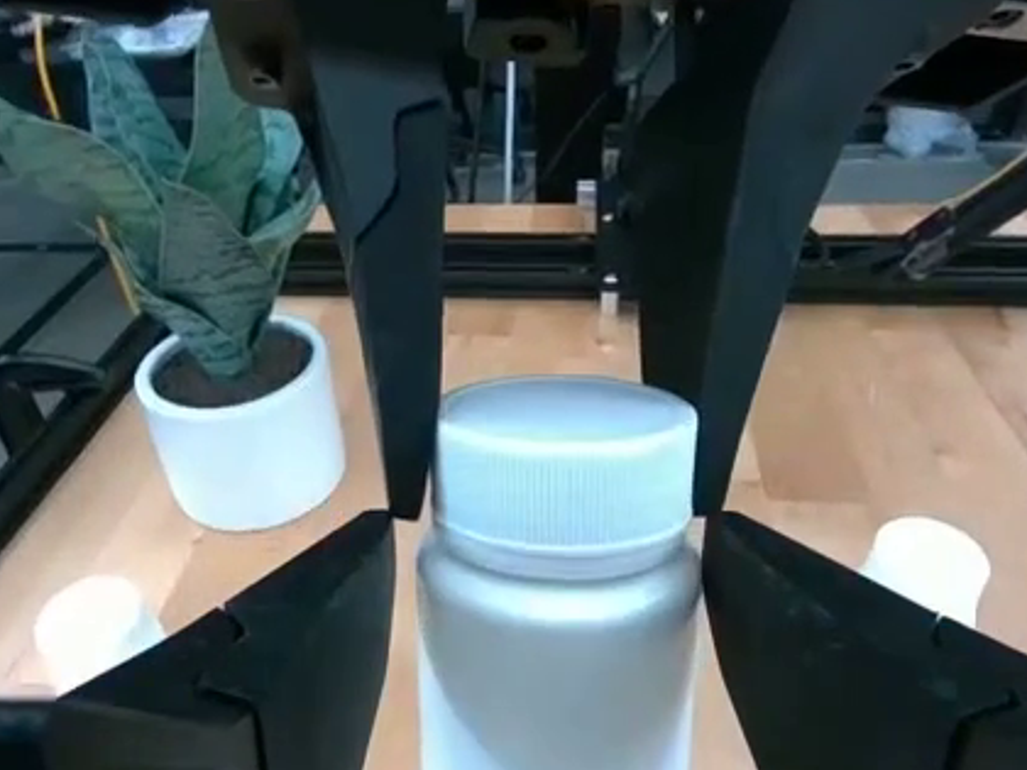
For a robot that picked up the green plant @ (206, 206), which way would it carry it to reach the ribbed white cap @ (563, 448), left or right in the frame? Right.
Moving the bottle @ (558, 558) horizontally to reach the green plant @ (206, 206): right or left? Left.
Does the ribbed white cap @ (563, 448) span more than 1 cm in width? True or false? True.
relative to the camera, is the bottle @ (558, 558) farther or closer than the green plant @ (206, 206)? Closer.
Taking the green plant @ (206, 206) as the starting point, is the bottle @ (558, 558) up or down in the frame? Down.
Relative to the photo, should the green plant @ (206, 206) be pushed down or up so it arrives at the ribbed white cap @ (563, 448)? Down.
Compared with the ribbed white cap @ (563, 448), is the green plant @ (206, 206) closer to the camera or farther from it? Farther.
